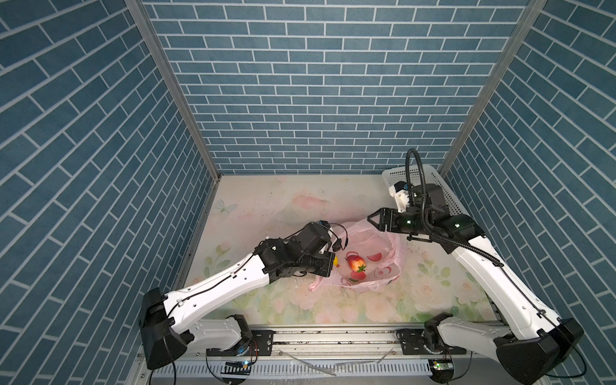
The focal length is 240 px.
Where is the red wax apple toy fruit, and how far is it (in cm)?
(356, 263), 88.2 cm
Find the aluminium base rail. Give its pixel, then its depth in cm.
(338, 342), 76.5 cm
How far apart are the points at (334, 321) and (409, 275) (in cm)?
33.2
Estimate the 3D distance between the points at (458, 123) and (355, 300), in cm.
87.8
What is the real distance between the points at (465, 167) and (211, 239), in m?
1.18
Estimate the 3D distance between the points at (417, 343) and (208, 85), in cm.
117.5
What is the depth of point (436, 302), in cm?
84.2
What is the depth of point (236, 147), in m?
1.14
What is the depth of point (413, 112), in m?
1.01
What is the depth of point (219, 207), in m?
1.11
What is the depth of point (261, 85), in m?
0.92
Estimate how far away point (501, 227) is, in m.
0.86
